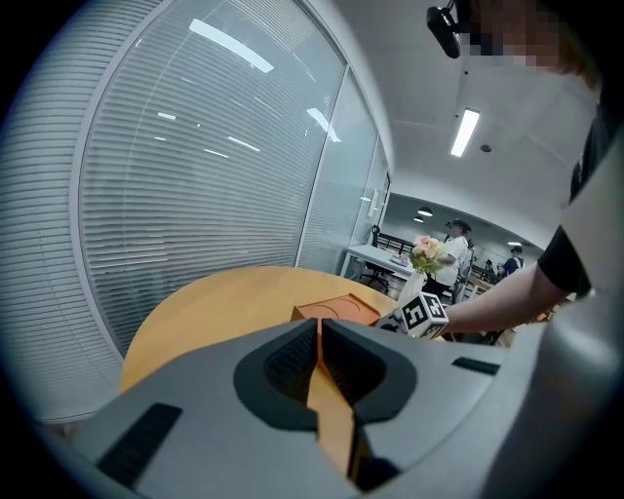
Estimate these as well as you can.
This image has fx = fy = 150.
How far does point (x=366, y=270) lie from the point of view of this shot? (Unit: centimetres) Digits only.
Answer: 299.9
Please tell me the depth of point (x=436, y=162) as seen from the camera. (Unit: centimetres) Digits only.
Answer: 262.5
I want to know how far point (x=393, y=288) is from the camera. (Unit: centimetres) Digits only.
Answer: 283.3
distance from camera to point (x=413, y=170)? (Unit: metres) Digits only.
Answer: 2.971
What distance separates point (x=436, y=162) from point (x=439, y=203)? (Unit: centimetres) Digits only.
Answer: 102.0
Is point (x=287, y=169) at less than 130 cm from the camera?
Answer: Yes
